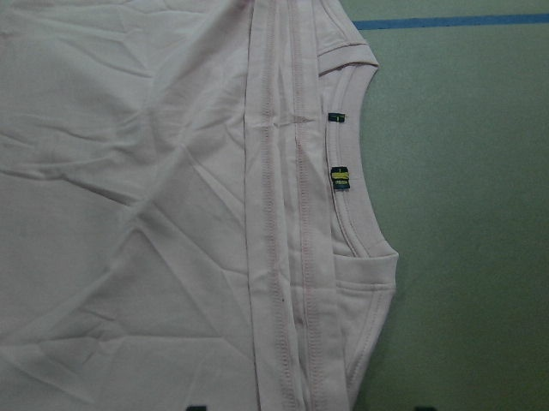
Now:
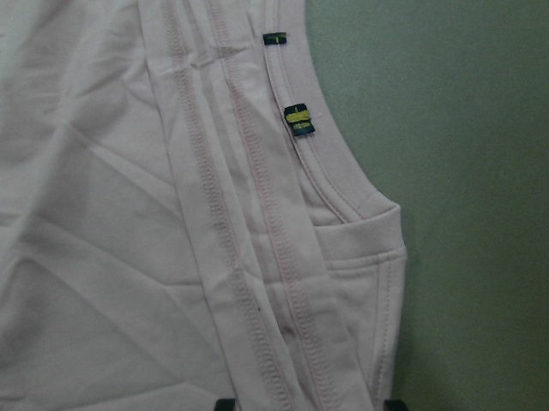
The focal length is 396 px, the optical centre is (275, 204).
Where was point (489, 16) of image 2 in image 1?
[499, 132]
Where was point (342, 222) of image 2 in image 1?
[354, 255]
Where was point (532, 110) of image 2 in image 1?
[515, 207]
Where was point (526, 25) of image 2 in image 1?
[526, 144]
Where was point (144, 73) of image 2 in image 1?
[241, 122]
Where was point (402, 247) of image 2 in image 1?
[393, 283]
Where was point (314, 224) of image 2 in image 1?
[334, 252]
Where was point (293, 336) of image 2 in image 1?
[302, 325]
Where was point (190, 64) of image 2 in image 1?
[273, 123]
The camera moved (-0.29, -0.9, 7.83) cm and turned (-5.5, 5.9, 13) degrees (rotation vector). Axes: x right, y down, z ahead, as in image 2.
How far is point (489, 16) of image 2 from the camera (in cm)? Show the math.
Match in image 1: (499, 132)
Lens distortion: small
With the camera's turn undone = (499, 132) rotated by (5.5, -5.9, -13) degrees = (428, 53)
Disparity in x = 428 - 489 = -61 px
Pixels from centre = 428 - 275 = 153 px
Depth = (focal length × move right - pixels from centre × move ahead) / disparity = (396 × (-0.29) - 153 × 7.83) / (-61) = (-114.84 - 1197.99) / (-61) = -1312.83 / (-61) = 21.5 cm
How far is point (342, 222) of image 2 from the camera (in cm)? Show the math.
Match in image 1: (354, 255)
Lens distortion: small
With the camera's turn undone = (354, 255) rotated by (5.5, -5.9, -13) degrees = (317, 202)
Disparity in x = 317 - 342 = -25 px
Pixels from centre = 317 - 275 = 42 px
Depth = (focal length × move right - pixels from centre × move ahead) / disparity = (396 × (-0.29) - 42 × 7.83) / (-25) = (-114.84 - 328.86) / (-25) = -443.7 / (-25) = 17.7 cm
